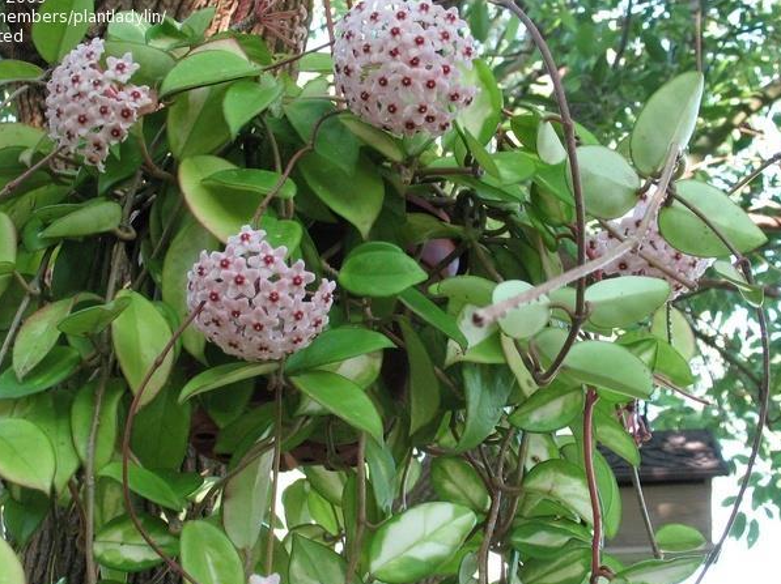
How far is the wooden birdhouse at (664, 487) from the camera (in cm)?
99.6
